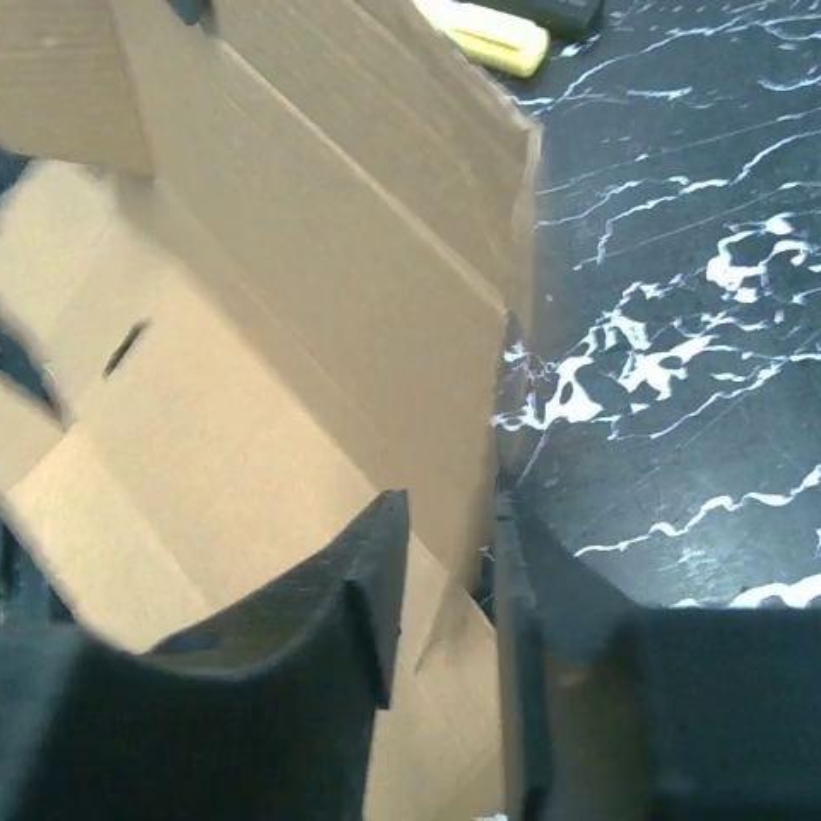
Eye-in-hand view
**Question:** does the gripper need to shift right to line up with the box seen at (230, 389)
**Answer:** No.

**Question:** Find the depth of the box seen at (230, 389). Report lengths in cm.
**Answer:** 32cm.

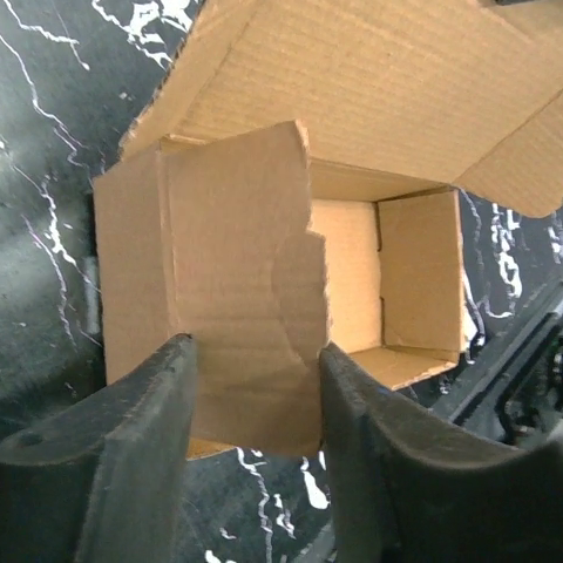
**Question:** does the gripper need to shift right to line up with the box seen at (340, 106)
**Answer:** Yes.

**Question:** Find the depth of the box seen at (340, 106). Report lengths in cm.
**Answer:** 17cm.

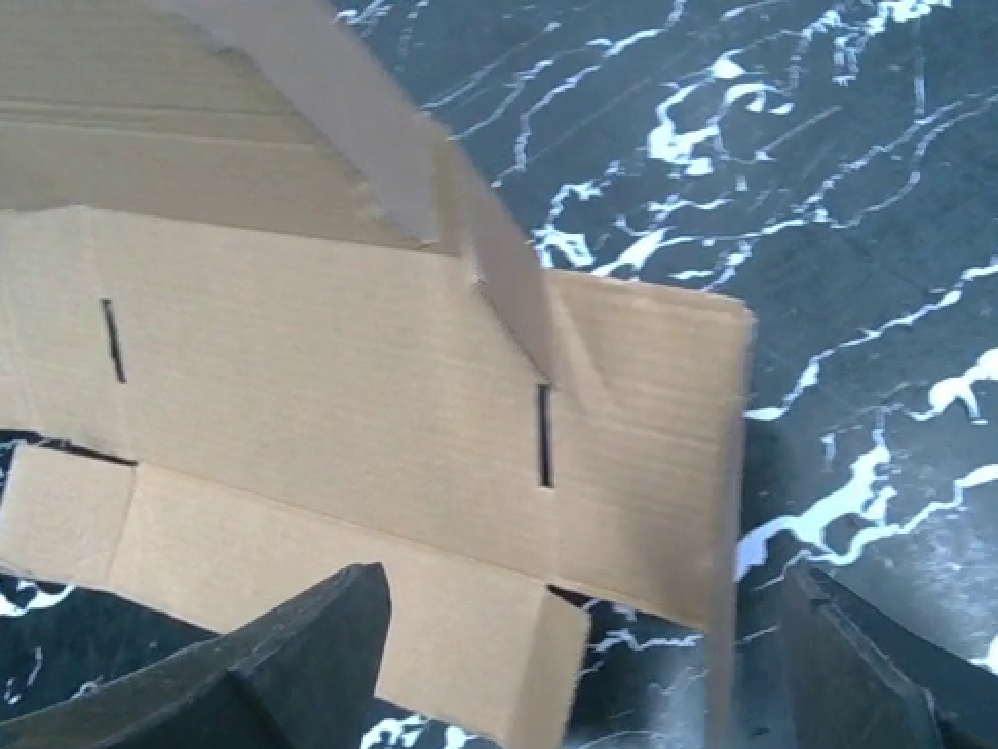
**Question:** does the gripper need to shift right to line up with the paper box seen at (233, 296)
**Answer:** No.

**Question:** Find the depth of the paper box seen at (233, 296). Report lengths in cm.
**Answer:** 27cm.

